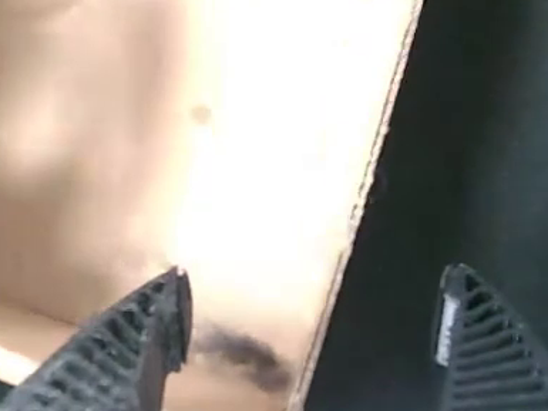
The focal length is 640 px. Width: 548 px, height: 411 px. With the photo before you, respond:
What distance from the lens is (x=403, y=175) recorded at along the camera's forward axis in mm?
178

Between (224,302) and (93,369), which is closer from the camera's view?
(93,369)

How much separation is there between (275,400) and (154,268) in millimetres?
52

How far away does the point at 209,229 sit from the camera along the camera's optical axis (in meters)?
0.189

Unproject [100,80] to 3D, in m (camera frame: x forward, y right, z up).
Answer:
(0.204, -0.055, 0.040)

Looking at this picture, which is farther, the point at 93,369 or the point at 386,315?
the point at 386,315

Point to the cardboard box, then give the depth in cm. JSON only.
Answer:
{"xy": [231, 87], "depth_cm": 19.6}

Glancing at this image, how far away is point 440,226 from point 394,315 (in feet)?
0.087

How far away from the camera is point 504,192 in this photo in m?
0.173

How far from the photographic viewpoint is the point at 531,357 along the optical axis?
0.336ft

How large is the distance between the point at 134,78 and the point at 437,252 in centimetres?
10.6

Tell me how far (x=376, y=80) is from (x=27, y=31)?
116 mm

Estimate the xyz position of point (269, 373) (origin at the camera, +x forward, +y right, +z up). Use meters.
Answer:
(0.178, -0.001, -0.046)

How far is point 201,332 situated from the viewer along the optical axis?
0.183 meters

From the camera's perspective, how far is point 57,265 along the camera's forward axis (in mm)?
195

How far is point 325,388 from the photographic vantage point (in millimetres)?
170

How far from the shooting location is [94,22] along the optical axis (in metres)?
0.209

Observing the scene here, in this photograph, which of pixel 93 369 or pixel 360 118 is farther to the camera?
pixel 360 118
